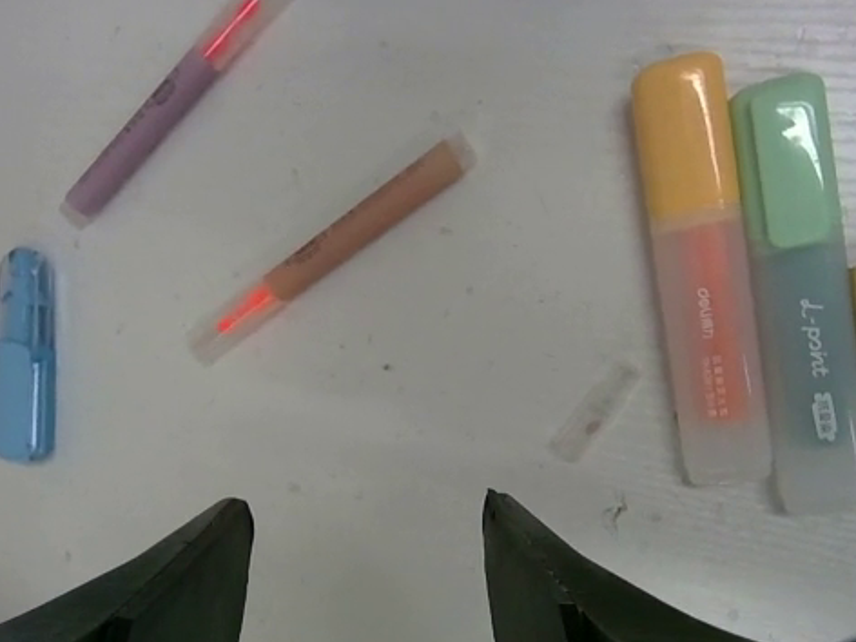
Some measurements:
longest extent of the green highlighter at pixel (804, 287): 4.6 inches
camera-to-green highlighter at pixel (804, 287) distance: 7.3 inches
lens-to-light blue marker at pixel (22, 354) distance: 11.0 inches
the orange highlighter at pixel (697, 251) depth value: 7.6 inches
the orange highlighter at pixel (697, 251) span: 4.6 inches
